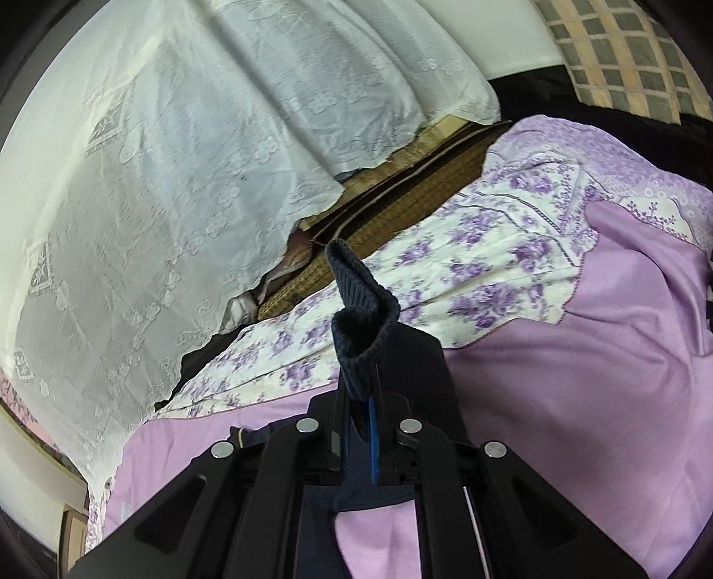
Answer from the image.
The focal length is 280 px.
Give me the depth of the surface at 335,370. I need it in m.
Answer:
0.311 meters
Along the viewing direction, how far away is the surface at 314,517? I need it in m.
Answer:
0.186 meters
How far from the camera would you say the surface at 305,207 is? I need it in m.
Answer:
0.452 meters
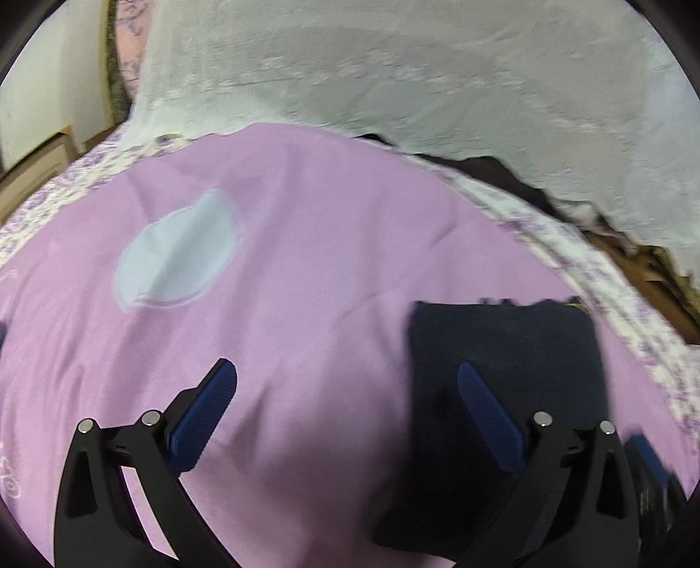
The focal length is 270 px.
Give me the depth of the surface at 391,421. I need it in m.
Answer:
0.149 meters
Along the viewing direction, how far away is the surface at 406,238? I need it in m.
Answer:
0.265 meters
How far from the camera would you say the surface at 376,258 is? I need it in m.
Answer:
0.239 meters
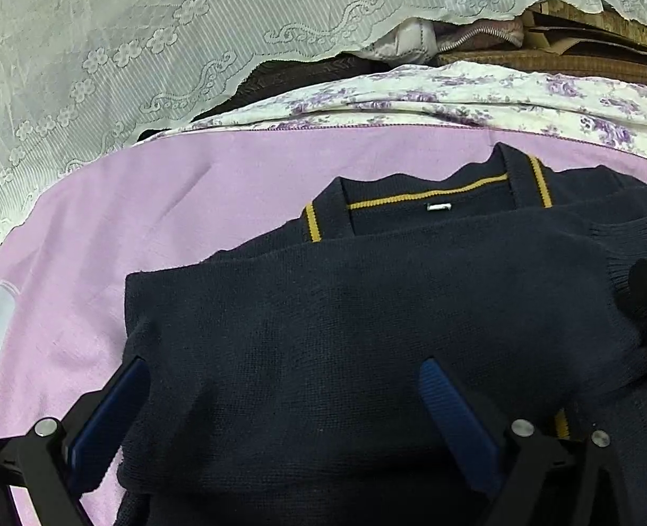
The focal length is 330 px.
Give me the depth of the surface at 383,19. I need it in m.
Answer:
0.344 meters
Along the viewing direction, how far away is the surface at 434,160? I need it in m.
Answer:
0.214 meters
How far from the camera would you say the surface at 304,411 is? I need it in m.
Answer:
0.108 meters
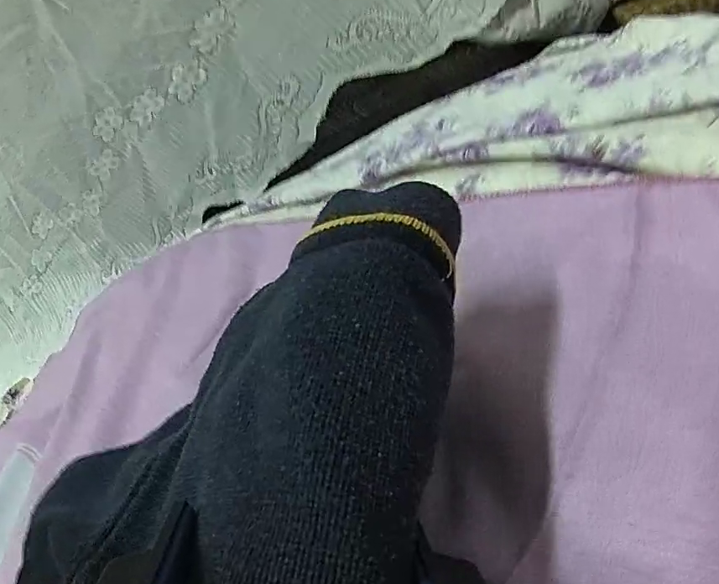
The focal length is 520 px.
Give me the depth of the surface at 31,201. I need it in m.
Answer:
0.607 meters
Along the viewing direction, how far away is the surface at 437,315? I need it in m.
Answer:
0.138 meters
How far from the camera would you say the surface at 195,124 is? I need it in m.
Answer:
0.512 meters
